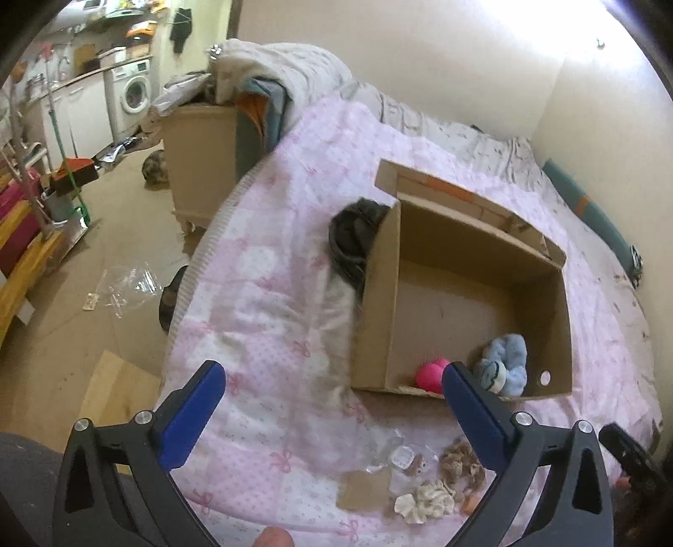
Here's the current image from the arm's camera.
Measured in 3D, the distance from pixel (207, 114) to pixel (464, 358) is 84 cm.
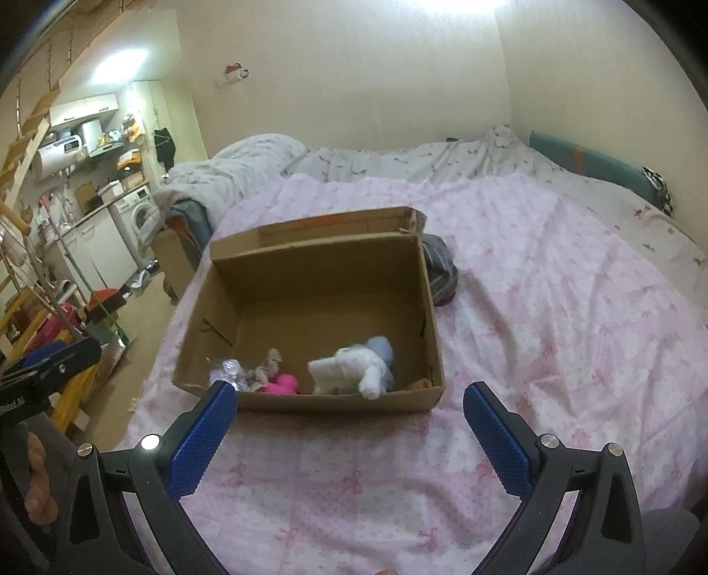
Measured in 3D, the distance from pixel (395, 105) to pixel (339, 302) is 160 cm.
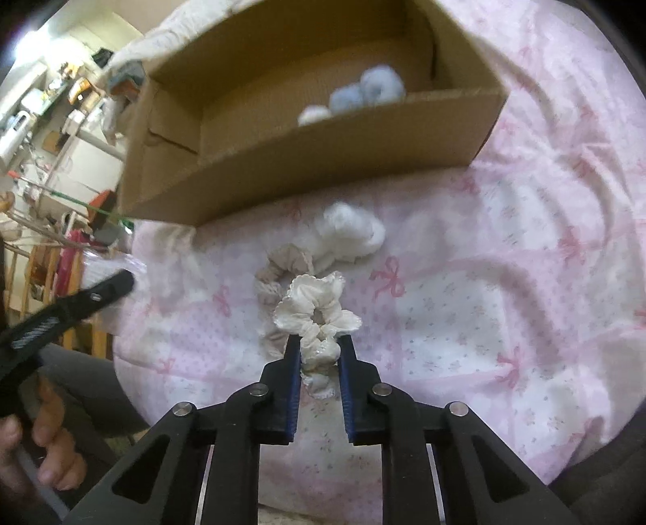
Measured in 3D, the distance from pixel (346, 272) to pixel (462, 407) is 11 cm.
